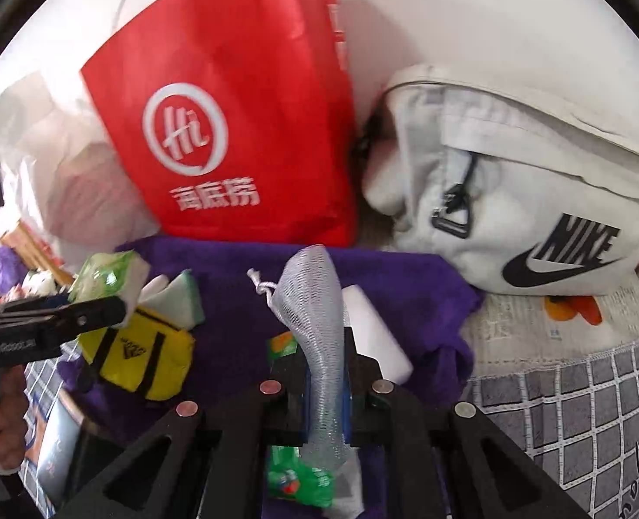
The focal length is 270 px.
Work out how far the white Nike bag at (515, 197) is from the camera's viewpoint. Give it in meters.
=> 0.146
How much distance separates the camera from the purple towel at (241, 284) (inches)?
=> 10.0
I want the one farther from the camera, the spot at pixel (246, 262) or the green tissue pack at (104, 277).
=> spot at pixel (246, 262)
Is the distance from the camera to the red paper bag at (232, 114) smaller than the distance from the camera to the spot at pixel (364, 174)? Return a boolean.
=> True
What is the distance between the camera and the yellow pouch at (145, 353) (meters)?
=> 0.181
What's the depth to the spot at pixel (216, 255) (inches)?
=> 10.2
